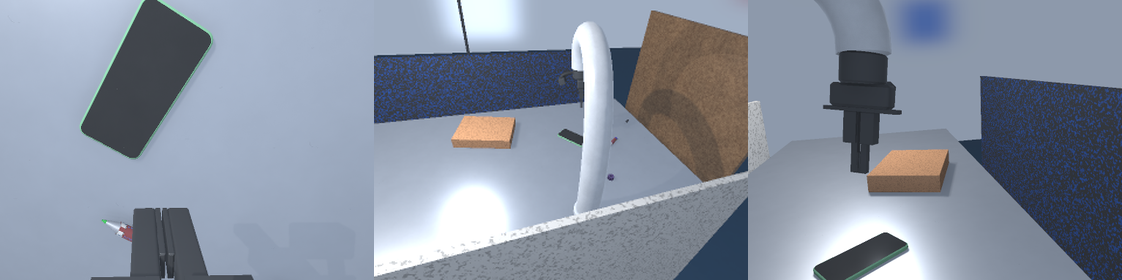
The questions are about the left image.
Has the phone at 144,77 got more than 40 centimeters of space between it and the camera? No.
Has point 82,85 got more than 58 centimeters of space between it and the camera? No.
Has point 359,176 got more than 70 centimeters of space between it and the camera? No.
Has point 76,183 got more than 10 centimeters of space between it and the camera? Yes.
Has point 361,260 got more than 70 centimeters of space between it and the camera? No.
